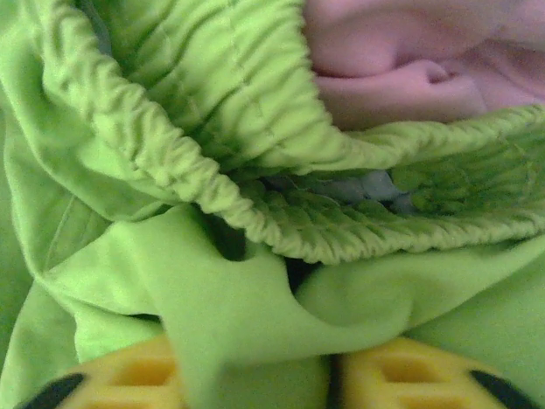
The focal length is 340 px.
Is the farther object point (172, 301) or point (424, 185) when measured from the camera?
point (424, 185)

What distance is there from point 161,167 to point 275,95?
25 millimetres

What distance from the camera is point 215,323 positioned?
0.060 metres

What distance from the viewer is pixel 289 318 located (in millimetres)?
63

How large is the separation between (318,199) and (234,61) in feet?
0.132

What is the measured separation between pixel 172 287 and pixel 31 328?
0.268 ft

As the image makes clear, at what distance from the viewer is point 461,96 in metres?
0.076

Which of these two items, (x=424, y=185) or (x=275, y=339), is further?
(x=424, y=185)

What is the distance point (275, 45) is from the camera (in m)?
0.063

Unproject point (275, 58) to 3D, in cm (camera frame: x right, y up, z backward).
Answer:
(0.0, 2.7, -6.3)

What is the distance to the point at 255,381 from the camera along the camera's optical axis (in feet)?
0.197

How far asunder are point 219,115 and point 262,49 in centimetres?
1.6

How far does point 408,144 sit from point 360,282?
0.099ft

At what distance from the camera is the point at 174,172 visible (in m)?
0.063

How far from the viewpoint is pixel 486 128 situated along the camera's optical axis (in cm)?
7.2

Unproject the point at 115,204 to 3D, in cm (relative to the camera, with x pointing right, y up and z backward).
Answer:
(-3.9, 0.0, -8.6)

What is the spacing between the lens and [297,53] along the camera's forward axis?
6.3 cm

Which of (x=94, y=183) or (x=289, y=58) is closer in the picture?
(x=289, y=58)

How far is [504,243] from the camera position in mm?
76

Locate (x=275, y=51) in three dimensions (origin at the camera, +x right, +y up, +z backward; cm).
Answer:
(0.1, 2.8, -6.3)

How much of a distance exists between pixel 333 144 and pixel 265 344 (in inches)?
1.52
